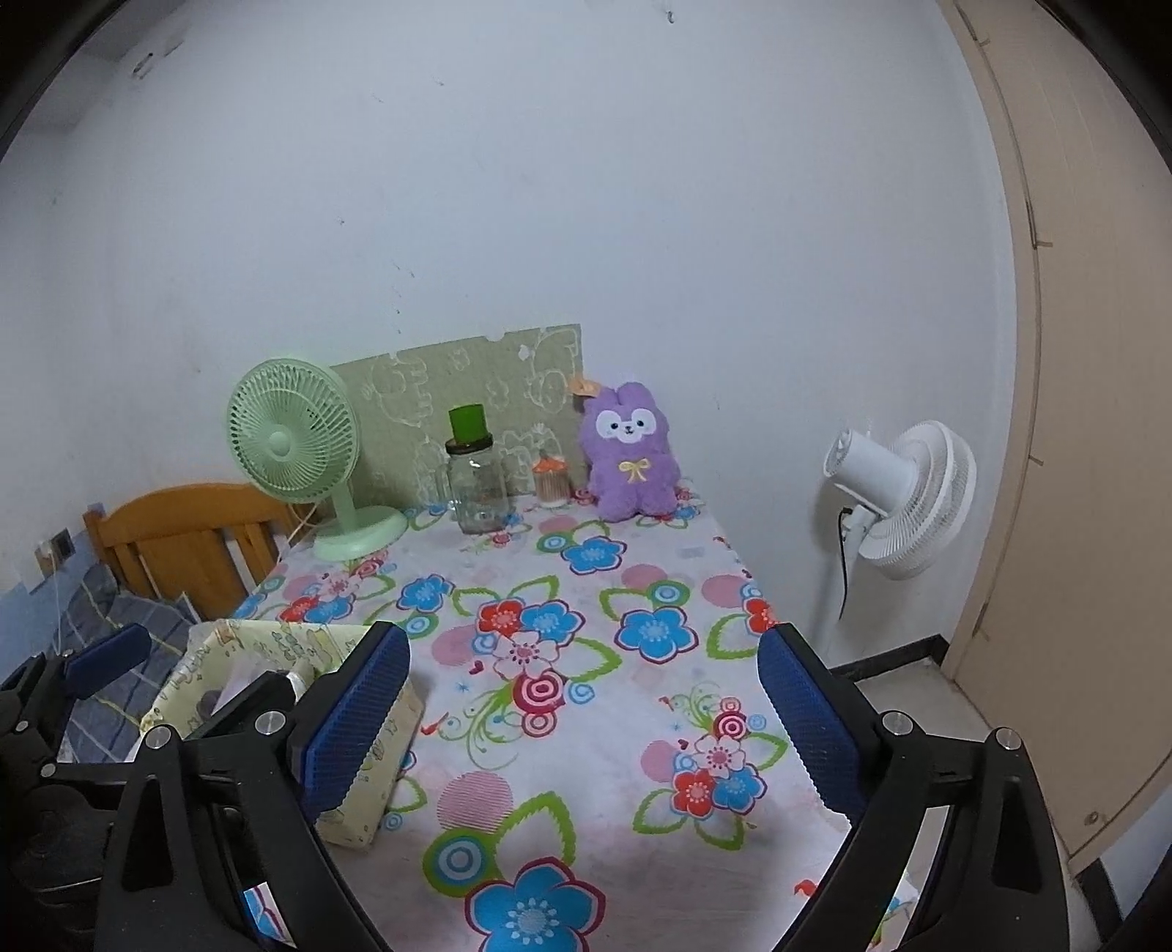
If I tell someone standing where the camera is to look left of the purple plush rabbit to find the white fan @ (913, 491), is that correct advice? No
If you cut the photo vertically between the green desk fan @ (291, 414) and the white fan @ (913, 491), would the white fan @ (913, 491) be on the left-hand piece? No
